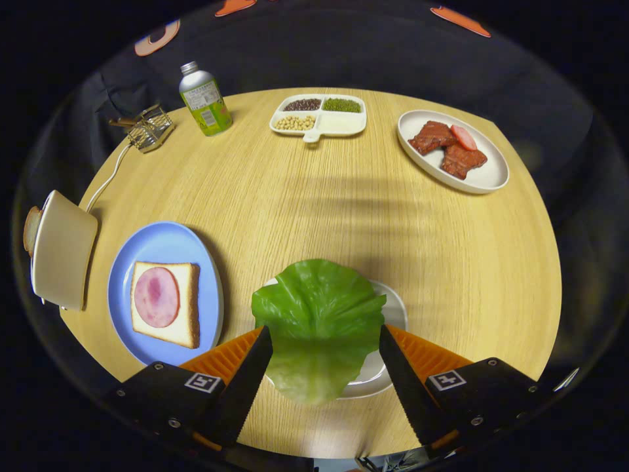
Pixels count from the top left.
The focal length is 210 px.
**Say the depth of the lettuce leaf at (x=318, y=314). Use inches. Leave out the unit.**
6.0

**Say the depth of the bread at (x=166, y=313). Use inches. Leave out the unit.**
7.3

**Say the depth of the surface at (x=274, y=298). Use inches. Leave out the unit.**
6.5

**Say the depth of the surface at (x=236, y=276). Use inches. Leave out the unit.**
9.0

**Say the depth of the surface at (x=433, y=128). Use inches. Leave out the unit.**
10.8

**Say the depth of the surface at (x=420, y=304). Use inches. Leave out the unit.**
7.8

